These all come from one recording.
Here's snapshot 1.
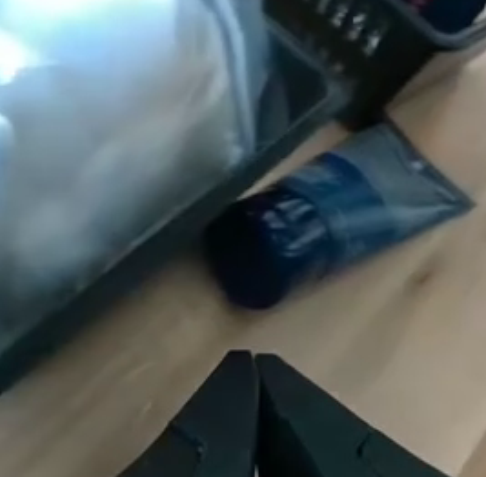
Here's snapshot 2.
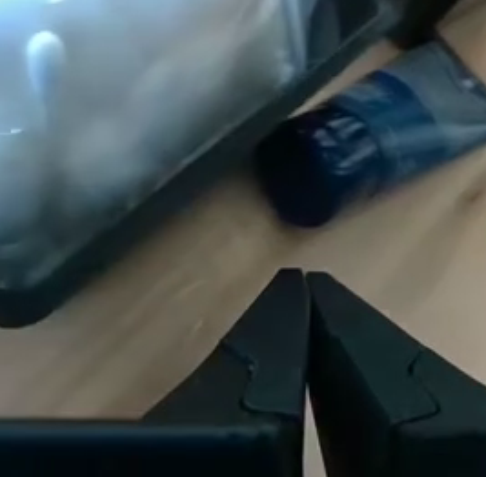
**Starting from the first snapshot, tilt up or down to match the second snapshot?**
down

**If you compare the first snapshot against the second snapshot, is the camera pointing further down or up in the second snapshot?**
down

